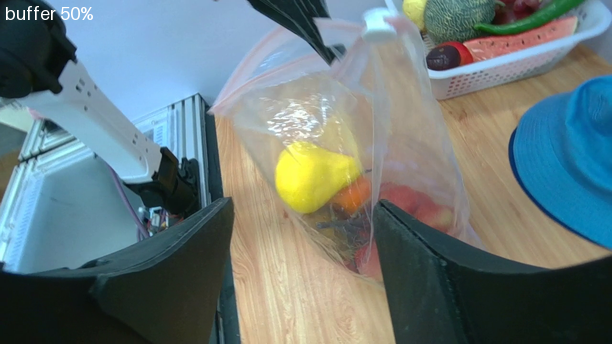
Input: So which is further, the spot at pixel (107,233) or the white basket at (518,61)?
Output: The spot at pixel (107,233)
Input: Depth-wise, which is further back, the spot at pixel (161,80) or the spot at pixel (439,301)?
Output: The spot at pixel (161,80)
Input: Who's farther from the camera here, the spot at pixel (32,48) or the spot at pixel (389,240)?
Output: The spot at pixel (32,48)
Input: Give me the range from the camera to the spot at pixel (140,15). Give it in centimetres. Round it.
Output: 60 cm
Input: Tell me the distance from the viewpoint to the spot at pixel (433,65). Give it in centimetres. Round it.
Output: 47 cm
